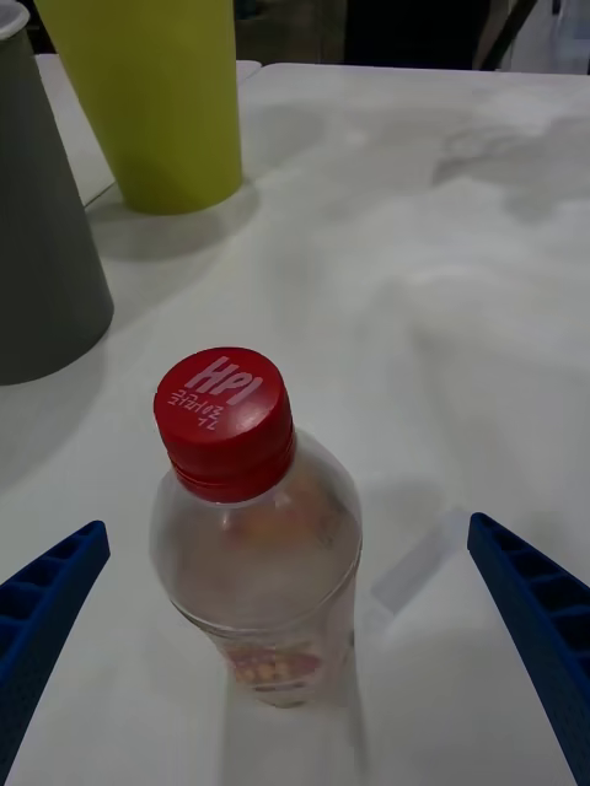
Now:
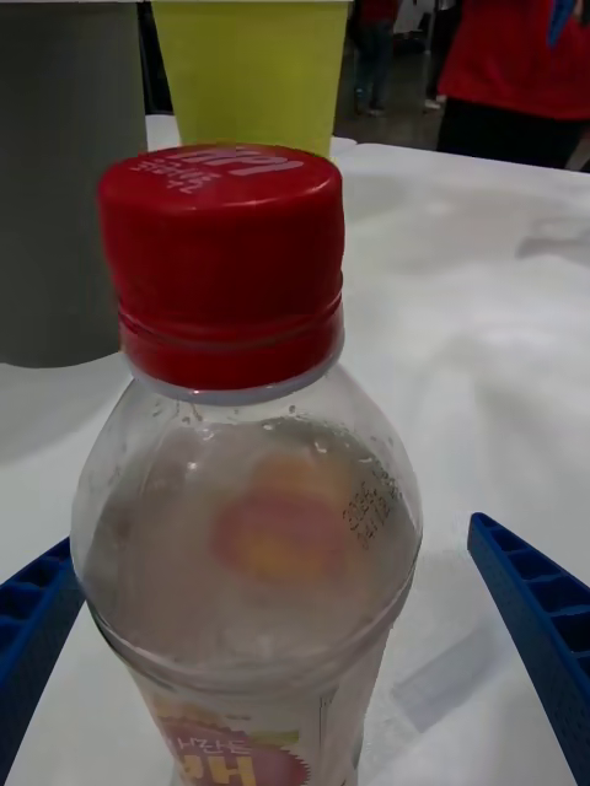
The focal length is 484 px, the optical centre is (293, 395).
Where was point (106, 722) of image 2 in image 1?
[169, 659]
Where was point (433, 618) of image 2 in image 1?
[393, 533]
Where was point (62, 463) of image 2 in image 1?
[68, 469]
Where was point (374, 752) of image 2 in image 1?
[364, 634]
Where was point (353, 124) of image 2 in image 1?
[250, 14]
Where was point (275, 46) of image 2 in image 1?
[164, 11]
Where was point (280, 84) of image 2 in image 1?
[177, 49]
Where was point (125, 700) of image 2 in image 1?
[179, 641]
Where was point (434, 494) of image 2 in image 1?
[383, 434]
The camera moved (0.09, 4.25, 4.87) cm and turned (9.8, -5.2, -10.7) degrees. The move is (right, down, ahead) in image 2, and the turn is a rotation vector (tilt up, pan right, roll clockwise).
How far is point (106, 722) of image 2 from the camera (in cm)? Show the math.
Match in image 1: (169, 659)
Lens distortion: small
Without the rotation = (169, 659) rotated by (-9.8, 5.2, 10.7) degrees = (145, 742)
Disparity in x = 145 - 106 = 39 px
Pixels from centre = 145 - 293 = -148 px
Depth = (focal length * move right - pixels from centre * move ahead) / disparity = (484 * 0.09 - (-148) * 4.87) / 39 = (43.56 - (-720.76)) / 39 = 764.32 / 39 = 19.6 cm
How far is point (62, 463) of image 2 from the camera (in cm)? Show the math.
Match in image 1: (68, 469)
Lens distortion: small
Without the rotation = (68, 469) rotated by (-9.8, 5.2, 10.7) degrees = (95, 512)
Disparity in y = 512 - 463 = 49 px
Pixels from centre = 512 - 395 = 117 px
Depth = (focal length * move down - pixels from centre * move ahead) / disparity = (484 * 4.25 - 117 * 4.87) / 49 = (2057 - 569.79) / 49 = 1487.21 / 49 = 30.4 cm
